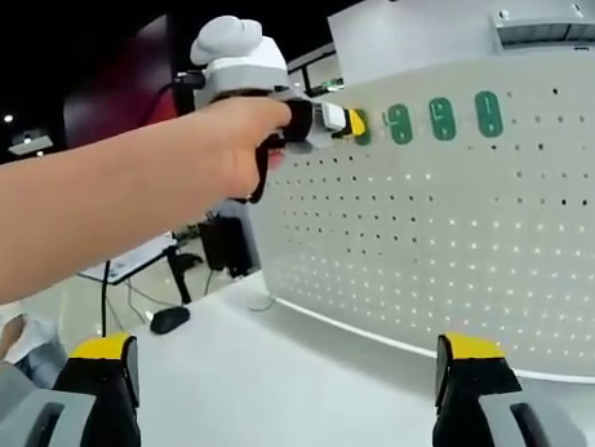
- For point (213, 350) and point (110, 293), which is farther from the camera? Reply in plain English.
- Point (110, 293) is more distant.
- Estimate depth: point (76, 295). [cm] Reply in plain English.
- Its depth is about 256.2 cm.
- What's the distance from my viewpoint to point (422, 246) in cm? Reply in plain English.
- Maybe 30.2 cm.
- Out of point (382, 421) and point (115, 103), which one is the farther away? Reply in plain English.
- I think point (115, 103).
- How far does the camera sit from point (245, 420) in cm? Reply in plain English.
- Around 28.0 cm.
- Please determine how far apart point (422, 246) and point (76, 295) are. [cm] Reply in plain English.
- Approximately 383.7 cm.
